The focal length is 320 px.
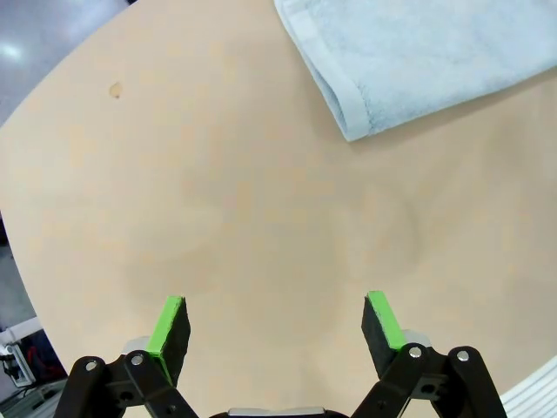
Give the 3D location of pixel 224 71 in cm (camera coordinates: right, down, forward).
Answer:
(-4.9, -13.3, 27.2)

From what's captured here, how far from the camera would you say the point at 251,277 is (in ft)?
0.915

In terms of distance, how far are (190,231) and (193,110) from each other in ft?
0.371

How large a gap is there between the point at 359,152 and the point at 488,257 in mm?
159

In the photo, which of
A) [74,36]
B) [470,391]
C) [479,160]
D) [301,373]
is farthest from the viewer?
[74,36]

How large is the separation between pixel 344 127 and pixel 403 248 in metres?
0.117

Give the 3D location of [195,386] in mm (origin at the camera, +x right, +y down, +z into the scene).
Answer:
(-87, 183, 293)

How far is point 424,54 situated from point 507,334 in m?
0.293

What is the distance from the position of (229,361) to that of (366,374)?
0.135 meters

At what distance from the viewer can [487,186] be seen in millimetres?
247

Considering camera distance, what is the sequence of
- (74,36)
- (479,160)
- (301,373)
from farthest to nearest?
(74,36)
(301,373)
(479,160)

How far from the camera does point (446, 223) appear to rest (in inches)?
10.01

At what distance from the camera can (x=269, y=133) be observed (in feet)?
0.886

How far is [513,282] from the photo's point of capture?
247 millimetres

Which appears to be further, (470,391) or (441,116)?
(441,116)

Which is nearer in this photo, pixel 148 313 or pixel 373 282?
pixel 373 282

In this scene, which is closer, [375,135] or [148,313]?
[375,135]

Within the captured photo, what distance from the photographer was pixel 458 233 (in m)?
0.253

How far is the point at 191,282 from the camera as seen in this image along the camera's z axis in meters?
0.287

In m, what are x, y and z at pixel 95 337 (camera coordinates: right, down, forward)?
(-0.213, 0.144, 0.307)

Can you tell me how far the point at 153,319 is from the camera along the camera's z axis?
0.295 metres

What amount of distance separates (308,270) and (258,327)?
72 millimetres

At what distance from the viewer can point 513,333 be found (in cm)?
24.8
